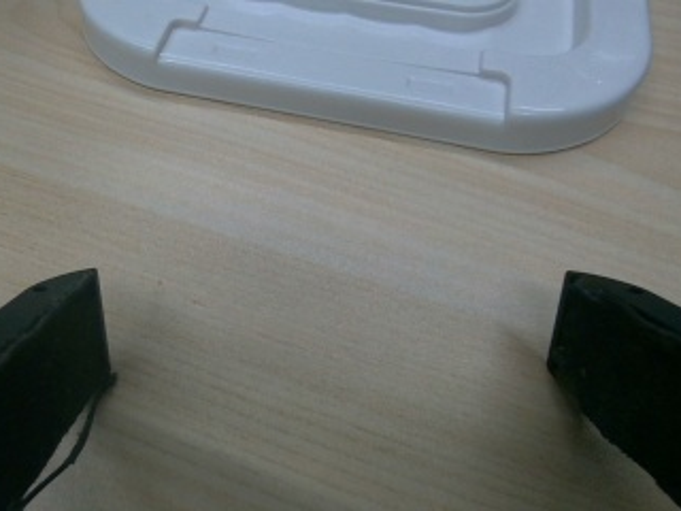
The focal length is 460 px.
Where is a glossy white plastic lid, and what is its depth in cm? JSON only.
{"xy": [494, 75], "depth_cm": 12.1}
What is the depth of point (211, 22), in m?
0.133
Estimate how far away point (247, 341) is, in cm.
10.0
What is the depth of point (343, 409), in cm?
9.4
